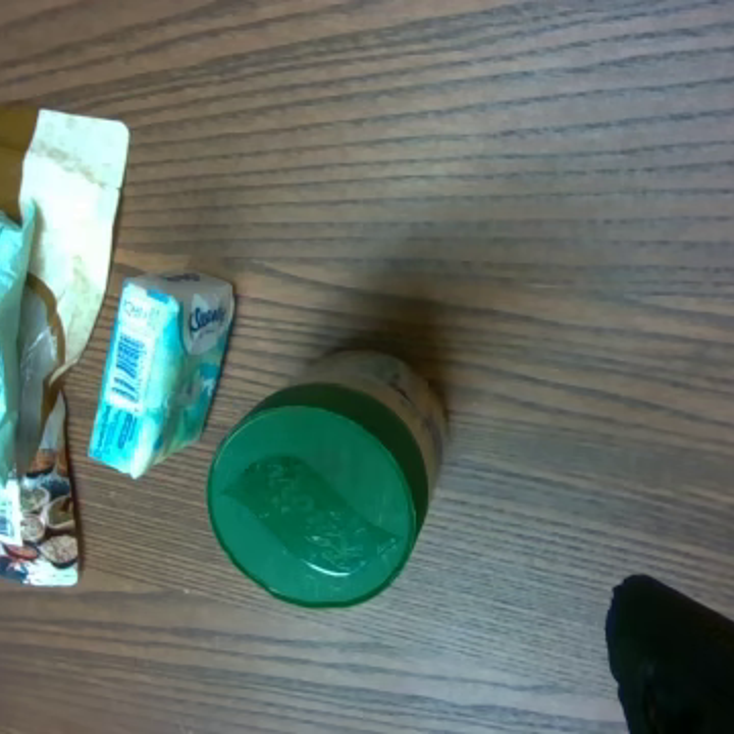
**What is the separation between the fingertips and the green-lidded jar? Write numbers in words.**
ten centimetres

